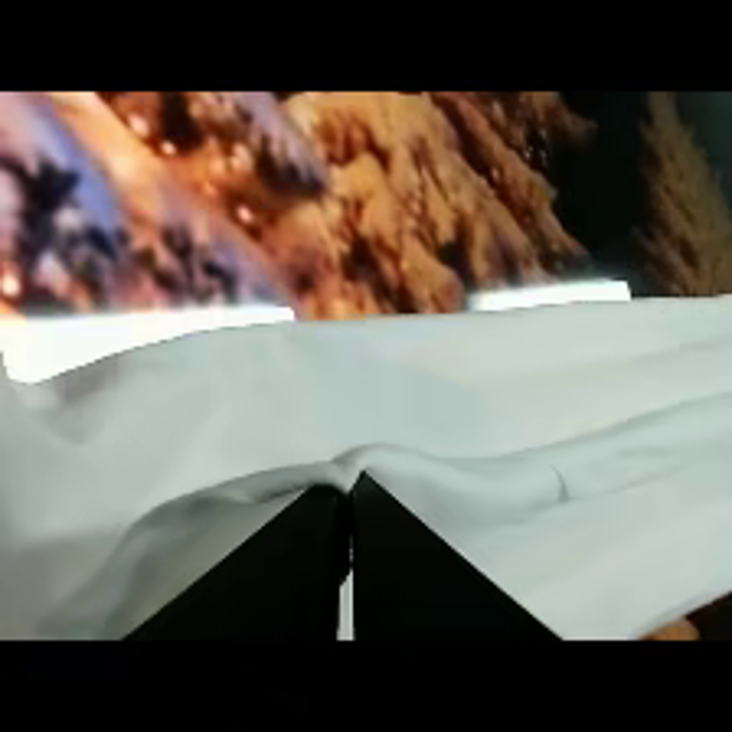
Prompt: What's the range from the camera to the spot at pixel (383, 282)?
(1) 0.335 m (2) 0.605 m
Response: (1)

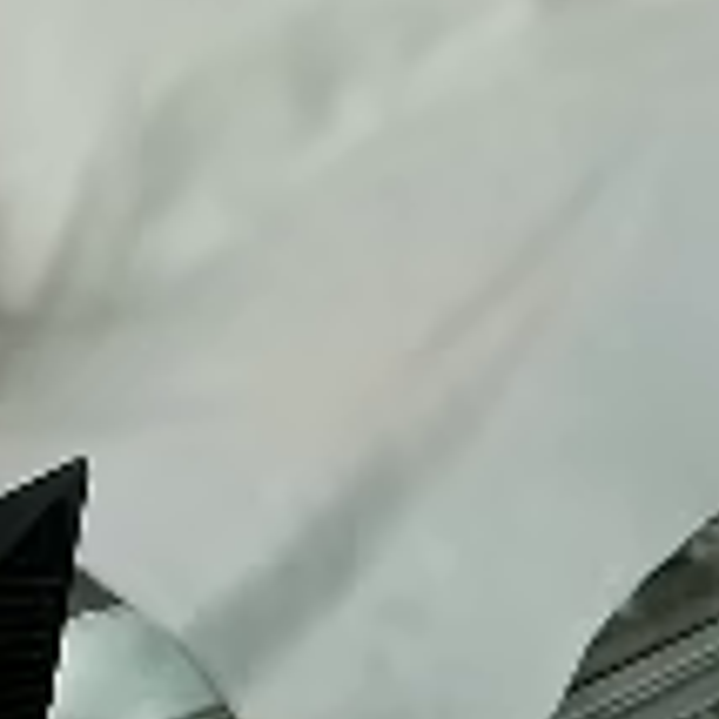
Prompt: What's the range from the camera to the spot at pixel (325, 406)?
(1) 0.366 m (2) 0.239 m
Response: (2)

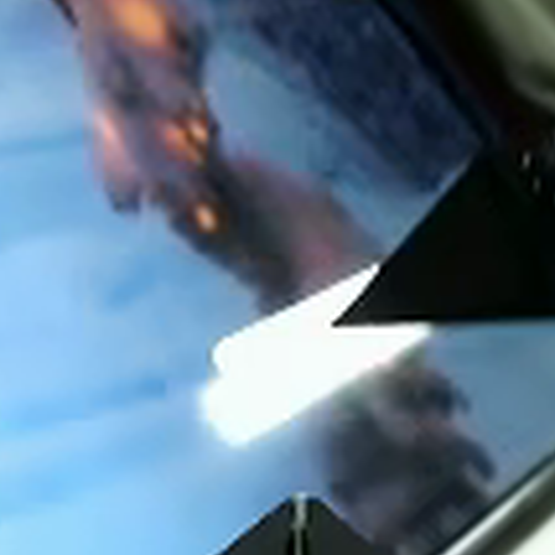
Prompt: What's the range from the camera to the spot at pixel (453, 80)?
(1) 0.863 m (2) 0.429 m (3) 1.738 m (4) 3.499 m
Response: (1)

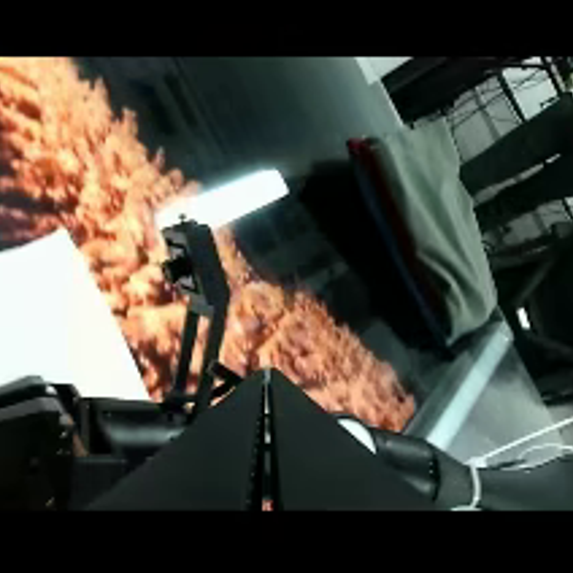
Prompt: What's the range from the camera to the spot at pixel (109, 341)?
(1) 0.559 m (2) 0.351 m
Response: (1)

